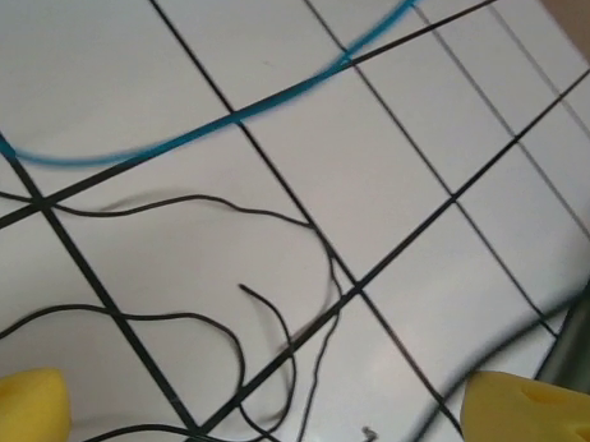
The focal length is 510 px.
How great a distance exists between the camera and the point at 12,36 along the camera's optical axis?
0.20 m

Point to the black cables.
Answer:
(289,342)

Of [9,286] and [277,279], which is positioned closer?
[9,286]

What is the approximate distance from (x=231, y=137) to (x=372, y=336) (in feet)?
0.37

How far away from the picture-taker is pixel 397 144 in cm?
29.5

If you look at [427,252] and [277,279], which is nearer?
[277,279]

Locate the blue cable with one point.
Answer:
(165, 146)

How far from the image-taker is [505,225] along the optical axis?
0.32 m

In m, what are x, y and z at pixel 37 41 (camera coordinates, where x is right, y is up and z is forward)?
(-0.107, 0.075, 0.201)

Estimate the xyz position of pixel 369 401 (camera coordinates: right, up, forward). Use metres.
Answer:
(0.032, -0.077, 0.219)

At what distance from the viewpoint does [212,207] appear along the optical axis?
215 mm

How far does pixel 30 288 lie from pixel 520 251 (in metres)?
0.27

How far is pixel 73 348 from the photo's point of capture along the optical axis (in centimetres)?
16.5

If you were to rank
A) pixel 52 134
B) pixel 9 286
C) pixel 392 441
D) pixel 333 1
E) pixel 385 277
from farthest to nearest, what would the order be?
pixel 333 1 → pixel 385 277 → pixel 392 441 → pixel 52 134 → pixel 9 286

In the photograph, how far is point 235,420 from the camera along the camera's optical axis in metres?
0.18

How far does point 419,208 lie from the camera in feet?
0.93

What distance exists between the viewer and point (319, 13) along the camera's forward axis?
306 mm

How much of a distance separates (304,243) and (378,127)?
0.320 feet

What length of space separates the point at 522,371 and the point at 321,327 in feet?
0.42
